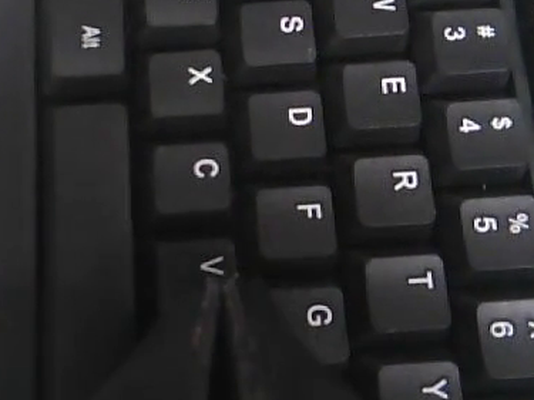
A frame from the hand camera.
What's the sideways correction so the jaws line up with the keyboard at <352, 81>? Right: 2.6cm.
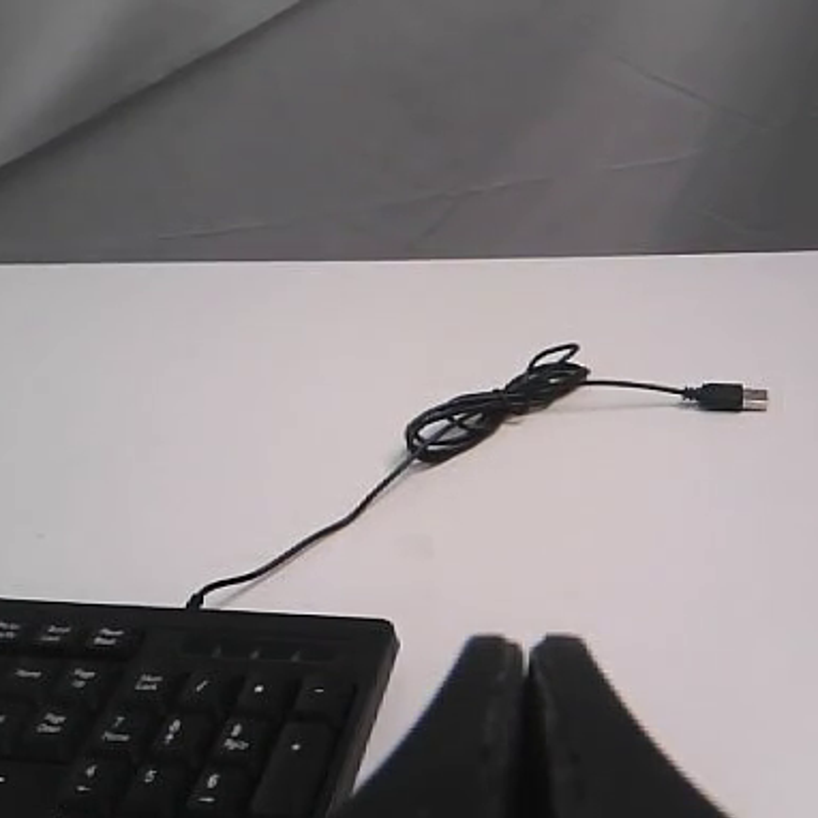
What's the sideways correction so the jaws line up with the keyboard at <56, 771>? Left: 13.5cm.
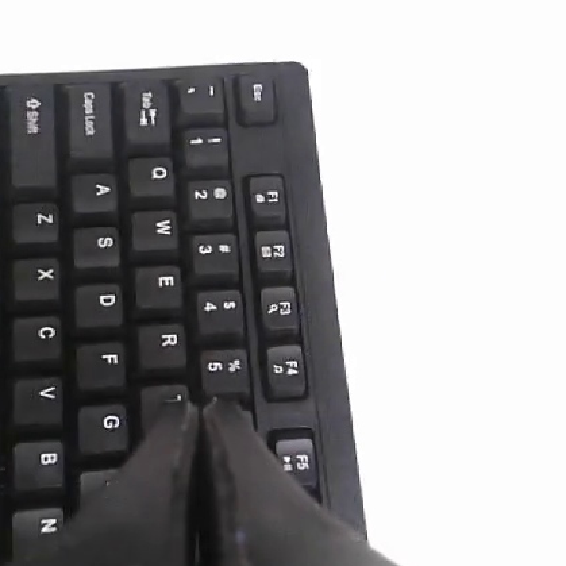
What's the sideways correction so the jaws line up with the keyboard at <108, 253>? Left: 2.6cm.
